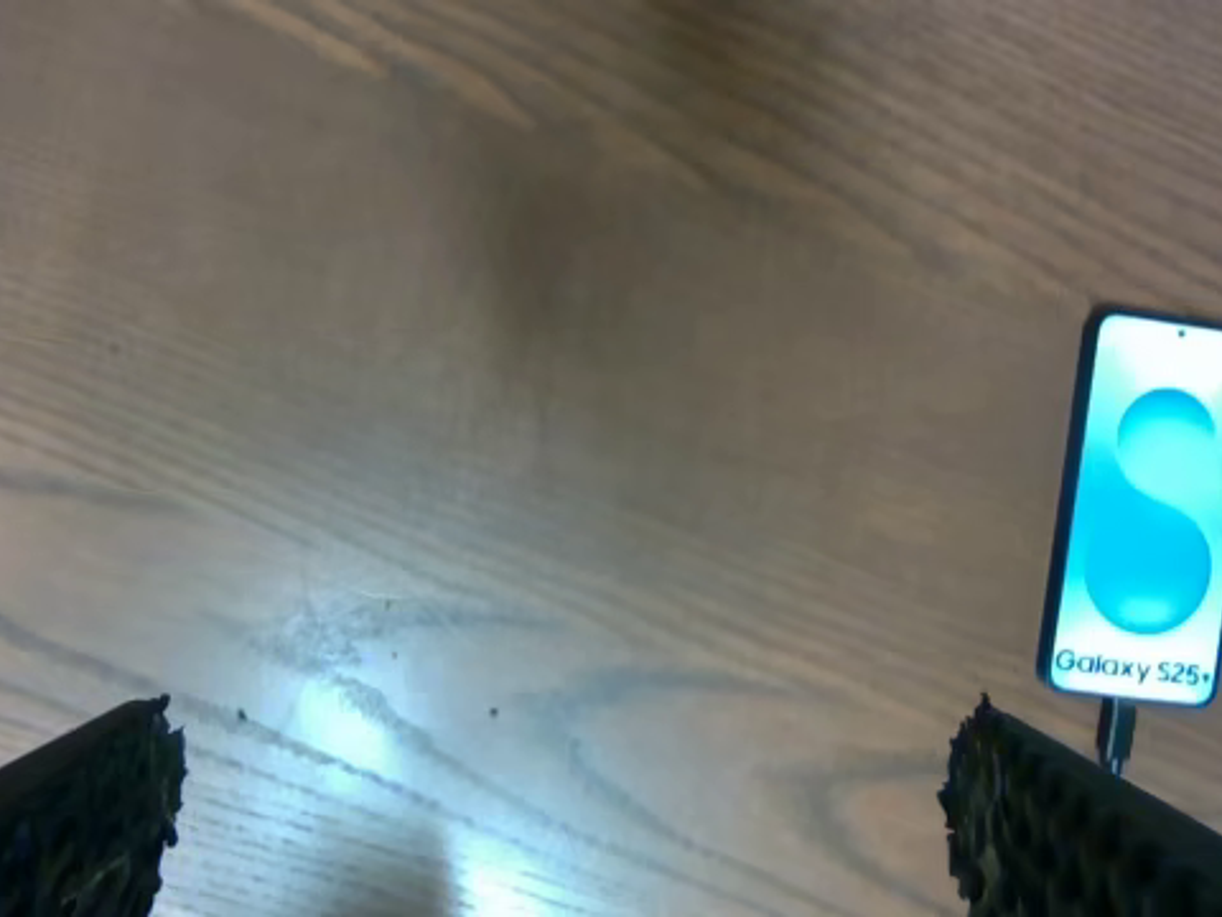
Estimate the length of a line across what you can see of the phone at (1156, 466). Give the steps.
Real span ≈ 15.7 cm
Endpoints: (1124, 697), (1177, 319)
Span in pixels = √((1177 − 1124)² + (697 − 319)²) = 382 px
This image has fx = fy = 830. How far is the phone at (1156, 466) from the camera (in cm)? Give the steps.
Distance from the camera = focal length × real span ÷ span in pixels = 830 × 15.7 ÷ 382 = 34.1 cm
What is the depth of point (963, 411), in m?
0.337
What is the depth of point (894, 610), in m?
0.336
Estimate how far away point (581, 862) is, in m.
0.327
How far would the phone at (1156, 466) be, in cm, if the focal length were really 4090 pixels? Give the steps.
Distance from the camera = focal length × real span ÷ span in pixels = 4090 × 15.7 ÷ 382 = 168.1 cm
